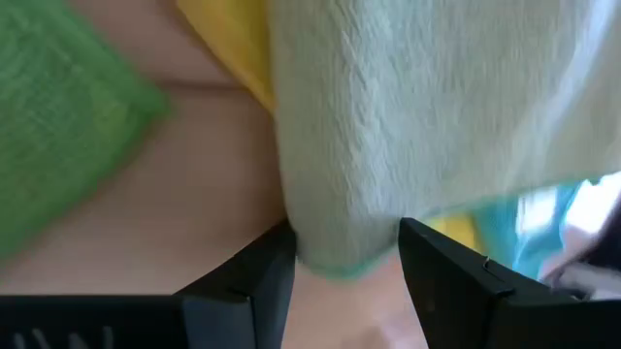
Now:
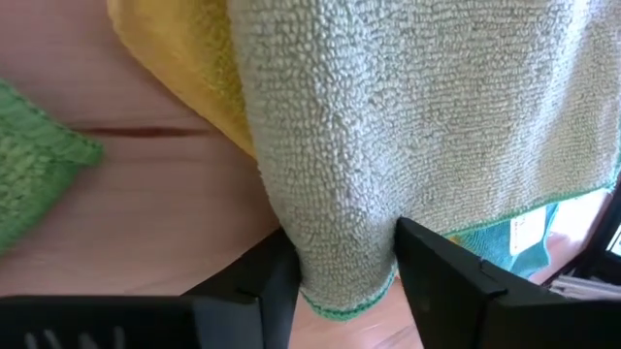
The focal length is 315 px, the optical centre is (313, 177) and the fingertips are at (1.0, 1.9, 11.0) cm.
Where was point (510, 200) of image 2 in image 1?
[521, 177]
